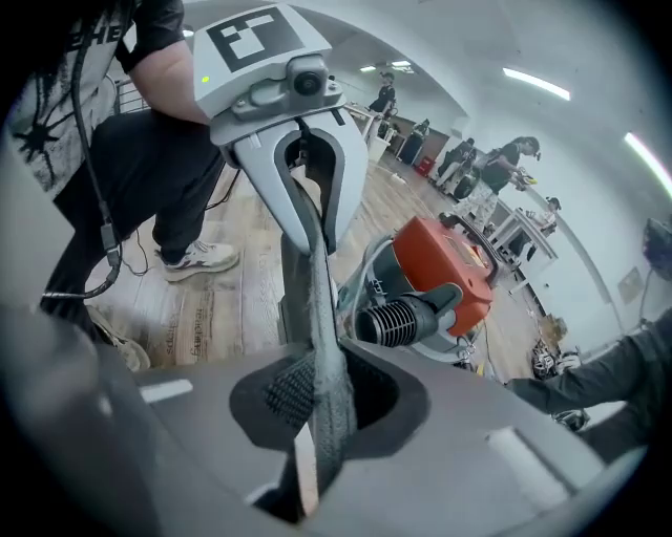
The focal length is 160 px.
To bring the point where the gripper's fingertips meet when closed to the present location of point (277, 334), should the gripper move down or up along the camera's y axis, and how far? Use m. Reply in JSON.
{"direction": "down", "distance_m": 0.164}

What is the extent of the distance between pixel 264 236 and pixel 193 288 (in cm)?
35.3

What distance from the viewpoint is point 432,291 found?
0.566 feet

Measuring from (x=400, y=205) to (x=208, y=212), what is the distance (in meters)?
1.56

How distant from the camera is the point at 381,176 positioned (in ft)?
6.40

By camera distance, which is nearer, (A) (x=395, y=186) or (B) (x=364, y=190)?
(B) (x=364, y=190)

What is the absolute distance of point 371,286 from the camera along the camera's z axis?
0.829ft

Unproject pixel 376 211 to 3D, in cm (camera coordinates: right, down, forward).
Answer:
(30.9, -40.7, 118.5)

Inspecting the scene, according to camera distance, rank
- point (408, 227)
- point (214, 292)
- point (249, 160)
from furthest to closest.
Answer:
point (214, 292)
point (408, 227)
point (249, 160)

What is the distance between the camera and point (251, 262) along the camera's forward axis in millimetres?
568

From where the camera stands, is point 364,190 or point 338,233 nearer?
point 338,233

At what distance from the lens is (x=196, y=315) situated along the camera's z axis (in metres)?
0.39

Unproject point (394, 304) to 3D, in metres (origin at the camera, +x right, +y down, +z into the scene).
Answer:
(0.067, 0.048, 0.176)

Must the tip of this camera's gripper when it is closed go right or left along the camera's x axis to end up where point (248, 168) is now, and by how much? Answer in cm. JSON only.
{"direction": "left", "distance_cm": 5.5}

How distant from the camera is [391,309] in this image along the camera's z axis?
0.536ft

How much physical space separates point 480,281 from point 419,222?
0.437ft

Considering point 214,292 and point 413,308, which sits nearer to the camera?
point 413,308

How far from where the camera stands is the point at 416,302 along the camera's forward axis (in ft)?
0.58

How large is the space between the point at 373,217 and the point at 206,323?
3.594 feet

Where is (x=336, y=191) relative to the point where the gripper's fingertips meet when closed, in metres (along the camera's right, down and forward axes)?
(0.007, -0.108, 0.009)

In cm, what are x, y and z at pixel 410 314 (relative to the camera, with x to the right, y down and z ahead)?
(8.3, 5.7, 16.6)

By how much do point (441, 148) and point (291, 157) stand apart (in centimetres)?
533.9

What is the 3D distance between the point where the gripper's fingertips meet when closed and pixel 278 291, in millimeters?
477

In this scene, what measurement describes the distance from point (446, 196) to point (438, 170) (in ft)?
2.99

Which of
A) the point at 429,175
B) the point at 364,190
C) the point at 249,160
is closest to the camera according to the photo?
the point at 249,160

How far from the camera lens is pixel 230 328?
407 millimetres

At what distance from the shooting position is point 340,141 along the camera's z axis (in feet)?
0.35
